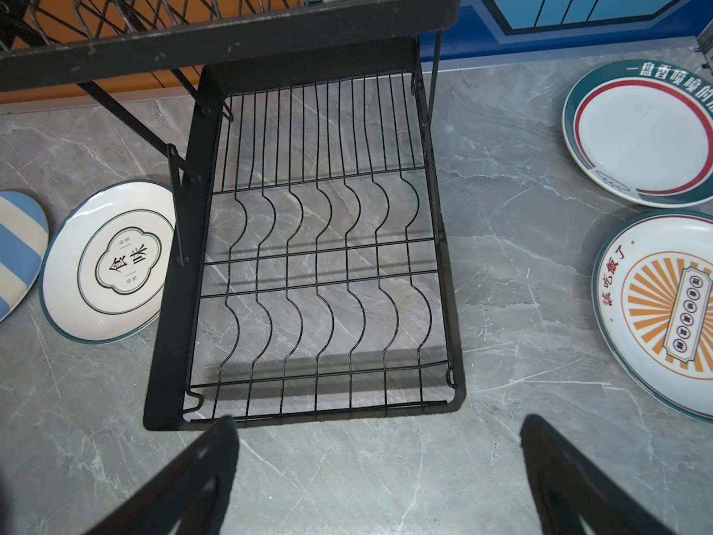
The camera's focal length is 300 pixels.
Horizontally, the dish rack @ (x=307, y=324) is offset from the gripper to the left.
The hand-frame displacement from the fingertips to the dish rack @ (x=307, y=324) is 3.4 inches left, 5.1 inches down and 8.7 inches forward.
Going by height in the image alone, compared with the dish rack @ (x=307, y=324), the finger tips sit lower.
